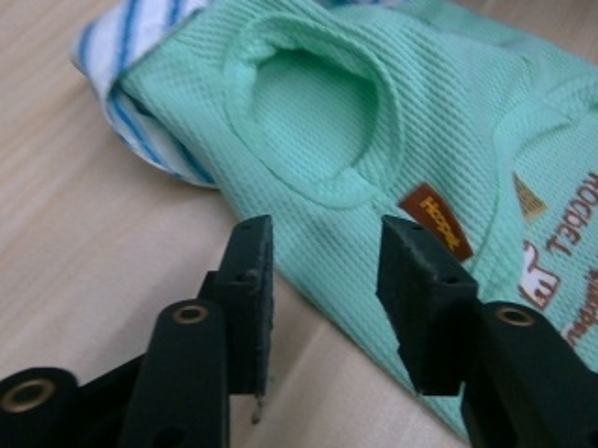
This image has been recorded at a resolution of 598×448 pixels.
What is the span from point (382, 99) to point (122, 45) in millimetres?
92

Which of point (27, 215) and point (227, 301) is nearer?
point (227, 301)

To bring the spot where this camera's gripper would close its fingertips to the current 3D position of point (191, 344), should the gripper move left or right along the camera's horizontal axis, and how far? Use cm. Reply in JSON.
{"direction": "left", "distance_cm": 2.4}

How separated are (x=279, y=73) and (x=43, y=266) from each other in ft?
0.359

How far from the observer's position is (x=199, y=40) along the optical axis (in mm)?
140

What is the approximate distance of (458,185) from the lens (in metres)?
0.141

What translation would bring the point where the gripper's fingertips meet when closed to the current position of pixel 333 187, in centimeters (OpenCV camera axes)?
(0.5, -2.1, 3.5)

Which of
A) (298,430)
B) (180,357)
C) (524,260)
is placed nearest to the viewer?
(180,357)

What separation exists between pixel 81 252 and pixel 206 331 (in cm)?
9.3

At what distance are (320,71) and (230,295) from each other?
0.116 m

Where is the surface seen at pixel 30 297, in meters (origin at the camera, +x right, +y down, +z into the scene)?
(-0.088, 0.024, 0.130)

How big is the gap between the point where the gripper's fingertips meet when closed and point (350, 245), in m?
0.029

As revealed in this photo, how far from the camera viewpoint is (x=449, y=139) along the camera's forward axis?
14.6cm

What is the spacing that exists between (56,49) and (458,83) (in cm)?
15.9

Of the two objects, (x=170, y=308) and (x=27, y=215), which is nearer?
(x=170, y=308)

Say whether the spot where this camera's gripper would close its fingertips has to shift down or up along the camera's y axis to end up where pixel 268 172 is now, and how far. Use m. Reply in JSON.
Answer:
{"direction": "up", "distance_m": 0.026}

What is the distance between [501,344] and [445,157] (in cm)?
9.6

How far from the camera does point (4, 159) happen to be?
0.146 m

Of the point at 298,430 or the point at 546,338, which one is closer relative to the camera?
the point at 546,338

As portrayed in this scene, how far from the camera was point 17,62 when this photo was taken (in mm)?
161

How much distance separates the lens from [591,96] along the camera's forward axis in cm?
18.1

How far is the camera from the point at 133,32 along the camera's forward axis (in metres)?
0.133

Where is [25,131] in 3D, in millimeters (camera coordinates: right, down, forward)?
(-104, -35, 150)

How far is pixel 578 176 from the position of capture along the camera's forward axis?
17.2 cm

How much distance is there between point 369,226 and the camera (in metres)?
0.142

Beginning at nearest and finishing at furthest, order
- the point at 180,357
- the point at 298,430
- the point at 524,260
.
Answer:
the point at 180,357 < the point at 298,430 < the point at 524,260

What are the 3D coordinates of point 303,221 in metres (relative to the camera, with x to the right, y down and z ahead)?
(0.002, -0.001, 0.145)
